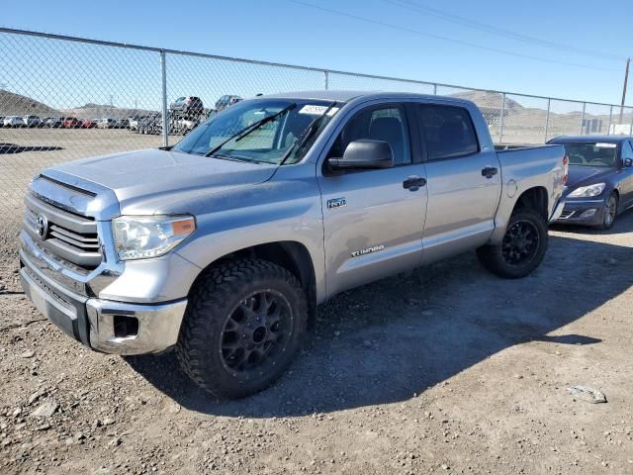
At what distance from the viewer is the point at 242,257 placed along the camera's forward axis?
125 inches

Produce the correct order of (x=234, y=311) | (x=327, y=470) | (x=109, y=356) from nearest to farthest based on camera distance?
(x=327, y=470) → (x=234, y=311) → (x=109, y=356)

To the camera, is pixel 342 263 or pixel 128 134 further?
pixel 128 134

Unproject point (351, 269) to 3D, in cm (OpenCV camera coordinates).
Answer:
(25, 23, 370)

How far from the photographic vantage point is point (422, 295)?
5.05 meters

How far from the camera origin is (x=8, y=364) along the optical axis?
3480mm

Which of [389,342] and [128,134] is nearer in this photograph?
[389,342]

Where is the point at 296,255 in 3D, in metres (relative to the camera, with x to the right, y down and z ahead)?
(-0.13, 0.12, 3.40)

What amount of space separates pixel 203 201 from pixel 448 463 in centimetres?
192

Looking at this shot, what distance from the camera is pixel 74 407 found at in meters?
3.04

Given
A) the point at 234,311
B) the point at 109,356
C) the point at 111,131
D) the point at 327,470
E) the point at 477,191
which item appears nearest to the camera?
the point at 327,470

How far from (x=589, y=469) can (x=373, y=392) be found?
1252mm

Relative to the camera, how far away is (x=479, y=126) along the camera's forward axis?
4.90m

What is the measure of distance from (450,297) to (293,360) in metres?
2.14

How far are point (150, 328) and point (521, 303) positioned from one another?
3589 mm

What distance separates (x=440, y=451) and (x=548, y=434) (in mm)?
663

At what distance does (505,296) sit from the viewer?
5.08m

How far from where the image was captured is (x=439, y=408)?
3.14m

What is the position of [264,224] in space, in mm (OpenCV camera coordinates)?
(-309, -80, 3045)

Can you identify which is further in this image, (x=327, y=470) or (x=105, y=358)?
(x=105, y=358)

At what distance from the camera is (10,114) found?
5922mm

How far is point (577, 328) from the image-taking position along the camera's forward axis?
14.3 feet

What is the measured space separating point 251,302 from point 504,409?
169 cm
